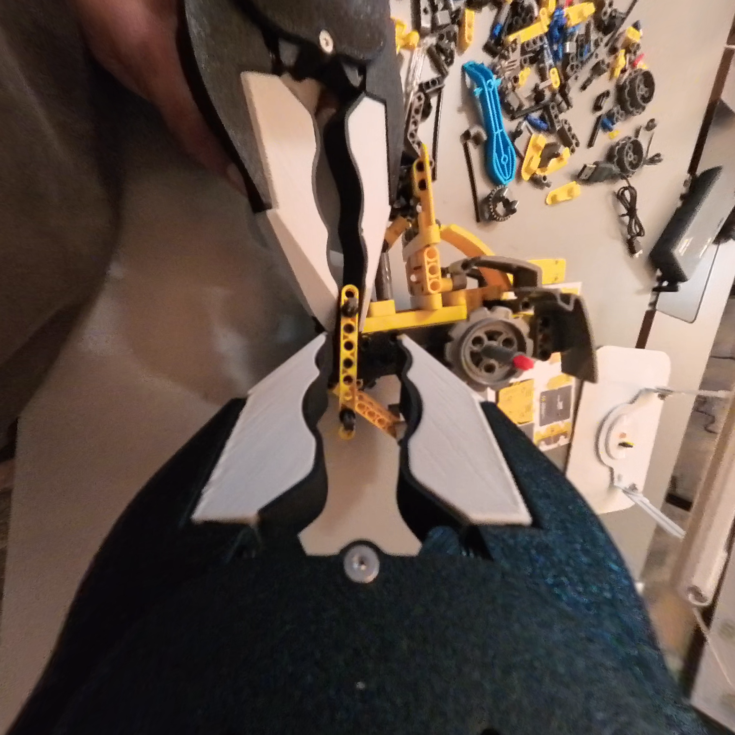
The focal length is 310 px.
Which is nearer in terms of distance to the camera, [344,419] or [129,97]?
[344,419]

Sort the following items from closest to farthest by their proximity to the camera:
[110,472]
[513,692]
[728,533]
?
[513,692], [110,472], [728,533]

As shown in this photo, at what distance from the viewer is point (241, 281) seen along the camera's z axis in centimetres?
22.2

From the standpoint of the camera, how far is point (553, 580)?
0.175 feet

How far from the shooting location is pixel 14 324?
16.7 cm

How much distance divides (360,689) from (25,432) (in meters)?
0.262

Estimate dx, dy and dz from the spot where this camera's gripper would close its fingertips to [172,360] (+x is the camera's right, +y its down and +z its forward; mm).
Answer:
(-136, 9, 62)

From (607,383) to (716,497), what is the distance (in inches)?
6.29

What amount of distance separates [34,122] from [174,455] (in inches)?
6.50

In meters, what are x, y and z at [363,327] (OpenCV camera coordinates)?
(-0.002, -0.022, 0.168)

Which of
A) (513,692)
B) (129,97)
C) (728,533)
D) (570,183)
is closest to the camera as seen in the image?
(513,692)

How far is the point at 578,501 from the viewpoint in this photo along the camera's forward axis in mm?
66

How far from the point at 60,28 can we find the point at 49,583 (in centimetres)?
30.8

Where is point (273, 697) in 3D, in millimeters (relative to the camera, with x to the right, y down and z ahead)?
(-12, 42, 39)

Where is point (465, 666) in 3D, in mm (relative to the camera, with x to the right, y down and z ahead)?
(13, 40, 41)

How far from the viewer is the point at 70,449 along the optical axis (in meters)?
0.202

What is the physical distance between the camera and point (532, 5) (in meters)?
0.256

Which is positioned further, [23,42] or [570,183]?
[570,183]

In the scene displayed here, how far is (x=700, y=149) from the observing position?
0.378 m

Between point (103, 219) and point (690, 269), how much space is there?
1.896 feet

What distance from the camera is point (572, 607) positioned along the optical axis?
50 mm

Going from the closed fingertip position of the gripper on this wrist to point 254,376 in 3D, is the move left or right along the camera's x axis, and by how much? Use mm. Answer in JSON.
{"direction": "left", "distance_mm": 86}

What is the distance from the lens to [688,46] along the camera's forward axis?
337mm

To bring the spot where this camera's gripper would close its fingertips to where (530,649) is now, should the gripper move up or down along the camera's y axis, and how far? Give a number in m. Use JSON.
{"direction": "down", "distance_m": 0.054}

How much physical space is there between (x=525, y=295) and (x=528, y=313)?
0.039 feet

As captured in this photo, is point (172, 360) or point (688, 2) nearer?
point (172, 360)

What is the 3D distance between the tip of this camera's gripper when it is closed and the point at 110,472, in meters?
0.206
